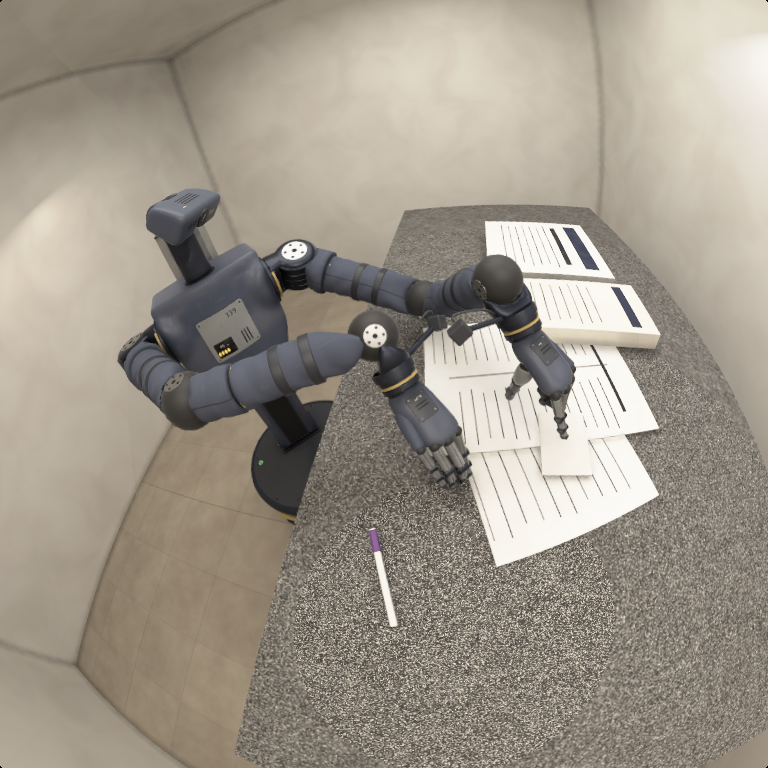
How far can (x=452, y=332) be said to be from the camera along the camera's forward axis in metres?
0.391

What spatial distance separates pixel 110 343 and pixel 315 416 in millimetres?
1363

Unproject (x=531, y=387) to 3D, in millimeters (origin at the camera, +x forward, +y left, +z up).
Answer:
(599, -291, -7)

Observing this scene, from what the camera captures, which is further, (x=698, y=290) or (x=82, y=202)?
(x=82, y=202)

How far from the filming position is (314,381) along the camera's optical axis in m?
0.436

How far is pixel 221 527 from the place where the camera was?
133.4 cm

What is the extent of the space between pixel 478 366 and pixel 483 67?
204.3cm

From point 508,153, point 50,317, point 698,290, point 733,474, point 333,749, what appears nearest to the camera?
point 333,749

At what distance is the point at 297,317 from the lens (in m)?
2.446

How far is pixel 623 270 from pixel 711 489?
768 mm

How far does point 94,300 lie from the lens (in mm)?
1290

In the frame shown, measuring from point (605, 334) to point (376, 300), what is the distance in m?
0.529

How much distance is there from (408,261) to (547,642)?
43.08 inches

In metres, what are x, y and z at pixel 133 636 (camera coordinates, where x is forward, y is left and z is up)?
(0.925, 1.248, -1.258)

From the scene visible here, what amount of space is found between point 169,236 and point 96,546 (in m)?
1.881

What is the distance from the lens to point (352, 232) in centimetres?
235.4

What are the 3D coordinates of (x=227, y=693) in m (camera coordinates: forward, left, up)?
(0.774, 0.626, -1.239)

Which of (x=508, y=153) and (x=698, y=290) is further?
(x=508, y=153)

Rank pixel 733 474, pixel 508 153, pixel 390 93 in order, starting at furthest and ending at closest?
pixel 508 153, pixel 390 93, pixel 733 474

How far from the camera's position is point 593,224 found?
3.612 ft

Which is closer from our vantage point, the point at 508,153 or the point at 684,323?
the point at 684,323

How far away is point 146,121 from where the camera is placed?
129.5 cm

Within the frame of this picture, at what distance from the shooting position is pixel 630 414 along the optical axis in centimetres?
50.0
